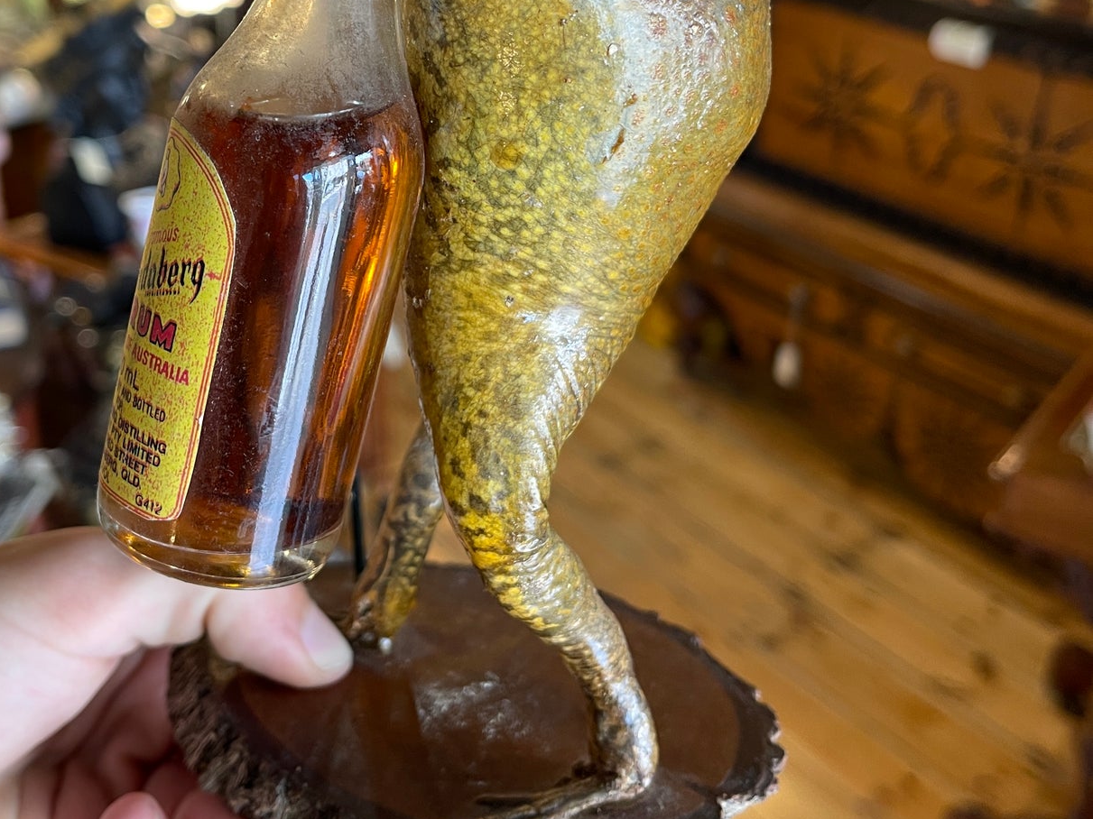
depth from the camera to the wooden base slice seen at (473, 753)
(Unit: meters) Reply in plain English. Measured from the camera, the wooden base slice seen at (473, 753) is 0.276 m away.
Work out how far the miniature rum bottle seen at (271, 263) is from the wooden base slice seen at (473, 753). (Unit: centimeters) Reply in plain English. The estimated distance from the wooden base slice seen at (473, 753) to the miniature rum bottle seen at (271, 263) is 9.3 cm.
